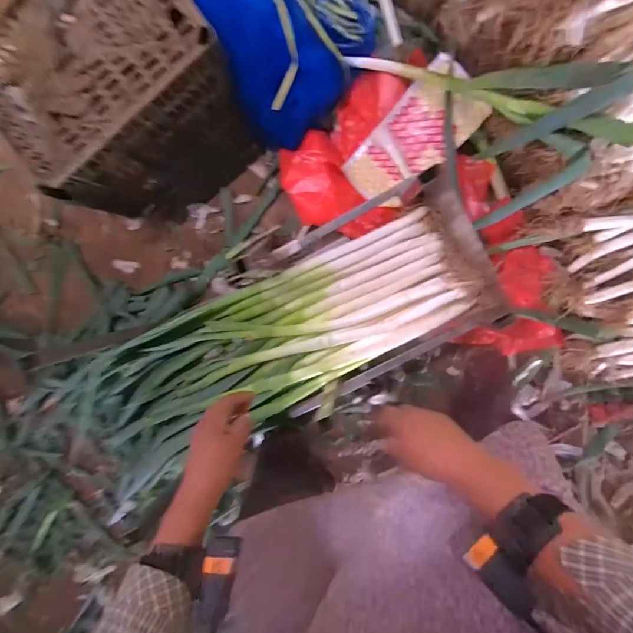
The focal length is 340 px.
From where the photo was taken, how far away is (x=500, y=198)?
80.6 cm

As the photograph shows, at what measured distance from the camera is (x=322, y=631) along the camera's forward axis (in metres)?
0.41

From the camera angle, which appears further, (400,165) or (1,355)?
(1,355)

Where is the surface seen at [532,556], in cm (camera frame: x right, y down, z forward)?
(18.2, 20.2, 29.1)

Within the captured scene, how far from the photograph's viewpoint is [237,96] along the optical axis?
0.77 meters

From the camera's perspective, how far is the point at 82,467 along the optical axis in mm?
1036

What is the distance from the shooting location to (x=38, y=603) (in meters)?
1.14

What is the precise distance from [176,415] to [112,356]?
0.606 feet

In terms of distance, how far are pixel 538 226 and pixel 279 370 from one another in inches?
24.28

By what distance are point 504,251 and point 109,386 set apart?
3.080 ft

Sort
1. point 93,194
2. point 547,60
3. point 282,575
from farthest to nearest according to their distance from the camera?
point 93,194
point 547,60
point 282,575

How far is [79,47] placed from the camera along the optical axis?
0.69m

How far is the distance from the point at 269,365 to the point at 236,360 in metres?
0.07

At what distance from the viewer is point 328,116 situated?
82.8 centimetres

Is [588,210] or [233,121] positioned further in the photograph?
[233,121]

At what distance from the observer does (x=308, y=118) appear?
2.679ft

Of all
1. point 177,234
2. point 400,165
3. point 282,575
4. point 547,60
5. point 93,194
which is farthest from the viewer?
point 177,234

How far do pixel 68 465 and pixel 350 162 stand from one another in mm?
1153

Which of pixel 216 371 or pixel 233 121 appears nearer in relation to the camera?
pixel 216 371

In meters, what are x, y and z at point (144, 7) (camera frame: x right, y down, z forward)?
(-0.342, -0.612, 0.684)

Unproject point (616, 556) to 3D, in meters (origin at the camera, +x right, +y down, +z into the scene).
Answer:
(0.228, 0.182, 0.261)

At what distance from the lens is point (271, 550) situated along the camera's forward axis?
506 mm

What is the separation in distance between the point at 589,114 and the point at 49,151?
1.04m
